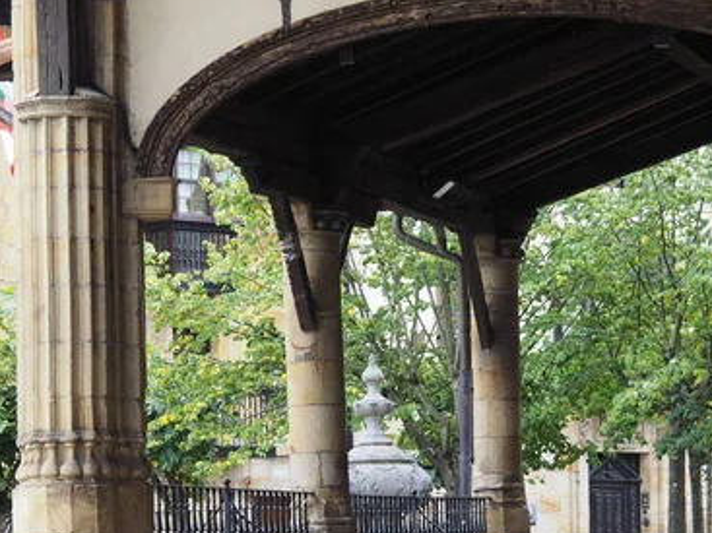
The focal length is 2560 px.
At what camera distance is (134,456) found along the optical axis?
15743 mm

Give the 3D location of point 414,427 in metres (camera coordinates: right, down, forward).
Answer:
(0.72, 1.99, 31.60)

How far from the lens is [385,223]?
108 feet

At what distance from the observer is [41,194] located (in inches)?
608

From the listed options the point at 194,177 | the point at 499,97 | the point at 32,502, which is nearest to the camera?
the point at 32,502

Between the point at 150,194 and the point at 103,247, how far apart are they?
1.55 ft

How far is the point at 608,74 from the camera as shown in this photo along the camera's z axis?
20936mm

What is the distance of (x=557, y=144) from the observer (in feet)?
75.1

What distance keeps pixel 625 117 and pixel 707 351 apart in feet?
30.5

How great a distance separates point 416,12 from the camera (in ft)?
51.7

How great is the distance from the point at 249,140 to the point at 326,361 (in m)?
2.11

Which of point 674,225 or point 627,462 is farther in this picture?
point 627,462

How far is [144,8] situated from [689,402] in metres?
16.3

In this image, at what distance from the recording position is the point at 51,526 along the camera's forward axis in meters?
15.3

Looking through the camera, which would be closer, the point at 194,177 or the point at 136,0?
the point at 136,0

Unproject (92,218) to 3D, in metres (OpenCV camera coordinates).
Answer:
(-1.60, -0.29, 15.50)

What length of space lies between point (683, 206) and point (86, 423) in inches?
703

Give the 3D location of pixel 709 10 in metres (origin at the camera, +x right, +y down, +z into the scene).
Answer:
(2.11, -1.53, 15.22)

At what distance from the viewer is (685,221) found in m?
32.4

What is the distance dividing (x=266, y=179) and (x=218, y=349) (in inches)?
772

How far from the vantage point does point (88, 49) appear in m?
15.8

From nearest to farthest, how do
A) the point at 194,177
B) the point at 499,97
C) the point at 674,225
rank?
the point at 499,97 → the point at 674,225 → the point at 194,177

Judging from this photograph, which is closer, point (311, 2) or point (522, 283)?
point (311, 2)
